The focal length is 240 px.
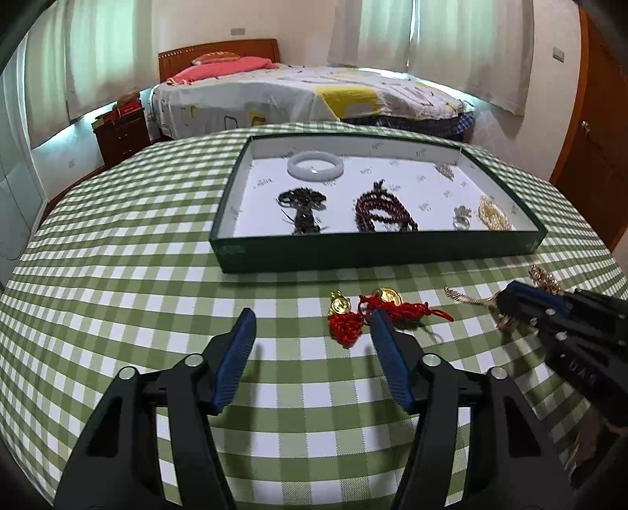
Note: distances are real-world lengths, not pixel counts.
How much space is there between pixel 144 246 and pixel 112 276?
4.4cm

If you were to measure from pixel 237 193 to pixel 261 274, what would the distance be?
0.314ft

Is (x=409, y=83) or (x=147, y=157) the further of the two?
(x=409, y=83)

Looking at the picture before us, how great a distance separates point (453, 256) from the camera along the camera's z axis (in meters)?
0.179

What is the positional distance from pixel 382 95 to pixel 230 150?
501 millimetres

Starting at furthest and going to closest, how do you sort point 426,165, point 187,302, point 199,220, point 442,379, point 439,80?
1. point 439,80
2. point 426,165
3. point 199,220
4. point 187,302
5. point 442,379

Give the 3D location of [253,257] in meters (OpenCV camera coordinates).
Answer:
(-0.041, 0.003, 0.159)

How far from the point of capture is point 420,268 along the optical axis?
0.584 feet

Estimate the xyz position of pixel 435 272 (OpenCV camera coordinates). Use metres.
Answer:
(0.096, 0.015, 0.176)

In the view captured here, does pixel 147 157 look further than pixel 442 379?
Yes

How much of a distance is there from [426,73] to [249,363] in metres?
1.900

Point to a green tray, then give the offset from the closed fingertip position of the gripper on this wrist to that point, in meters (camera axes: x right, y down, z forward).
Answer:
(353, 254), offset (0.027, -0.034, 0.035)

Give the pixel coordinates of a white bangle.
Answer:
(315, 168)

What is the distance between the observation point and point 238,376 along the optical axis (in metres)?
0.083

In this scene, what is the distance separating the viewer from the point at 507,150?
3.759 feet

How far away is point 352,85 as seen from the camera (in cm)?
54.5

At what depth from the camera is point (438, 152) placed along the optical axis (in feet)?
1.038

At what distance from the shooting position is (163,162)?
0.324 m

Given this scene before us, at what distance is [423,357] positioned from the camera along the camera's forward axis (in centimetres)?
7.4
